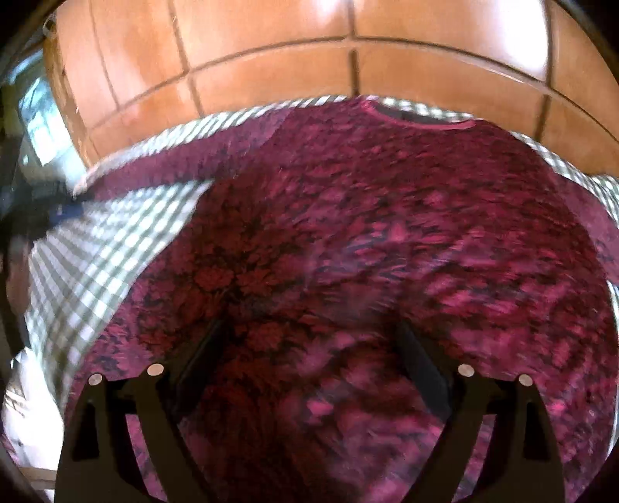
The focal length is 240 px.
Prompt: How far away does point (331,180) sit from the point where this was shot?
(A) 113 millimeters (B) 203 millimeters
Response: (B) 203 millimeters

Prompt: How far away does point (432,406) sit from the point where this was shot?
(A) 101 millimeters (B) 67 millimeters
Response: (B) 67 millimeters

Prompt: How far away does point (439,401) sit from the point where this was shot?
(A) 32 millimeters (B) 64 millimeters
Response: (B) 64 millimeters

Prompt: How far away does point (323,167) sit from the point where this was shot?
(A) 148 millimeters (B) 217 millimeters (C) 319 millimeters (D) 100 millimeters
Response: (B) 217 millimeters

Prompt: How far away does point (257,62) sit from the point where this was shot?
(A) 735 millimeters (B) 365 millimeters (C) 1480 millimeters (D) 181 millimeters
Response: (B) 365 millimeters

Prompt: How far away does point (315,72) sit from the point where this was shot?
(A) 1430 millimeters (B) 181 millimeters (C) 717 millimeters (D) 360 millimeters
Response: (D) 360 millimeters

